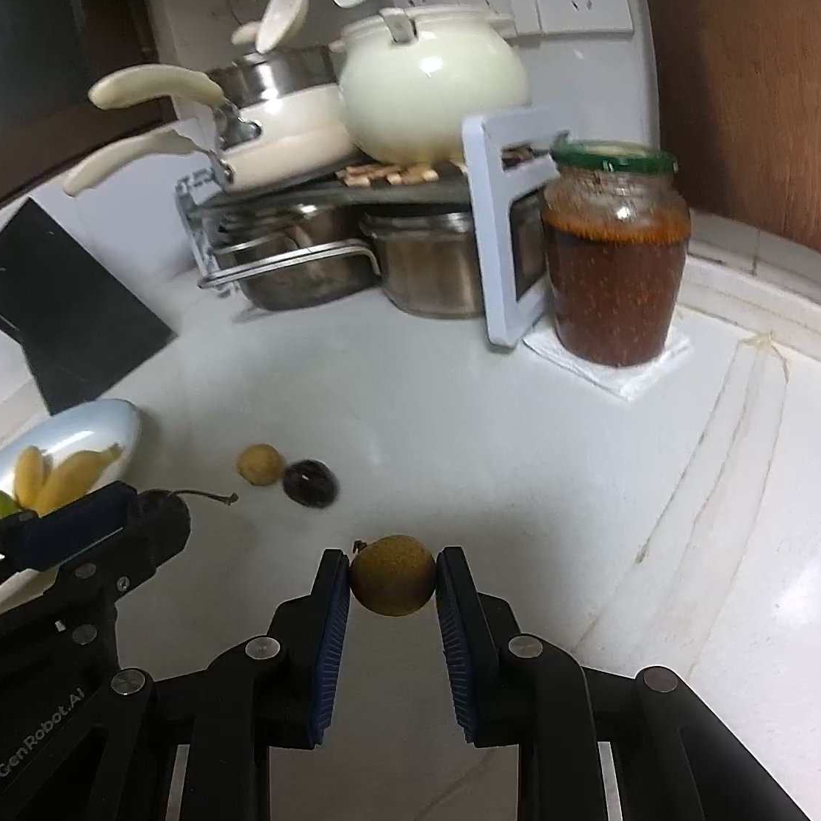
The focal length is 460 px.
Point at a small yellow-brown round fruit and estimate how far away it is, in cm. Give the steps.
Position in the image: (394, 572)
Edges: (392, 535), (392, 616)
Size in pixels = 616 − 535 = 81 px
Physical size ≈ 2.1 cm
Depth = focal length × physical size ÷ size in pixels = 460 × 2.1 ÷ 81 = 11.9 cm
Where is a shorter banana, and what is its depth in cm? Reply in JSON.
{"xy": [76, 475], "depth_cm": 28.4}
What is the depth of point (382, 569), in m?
0.111
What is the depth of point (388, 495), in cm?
24.7
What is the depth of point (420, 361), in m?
0.335
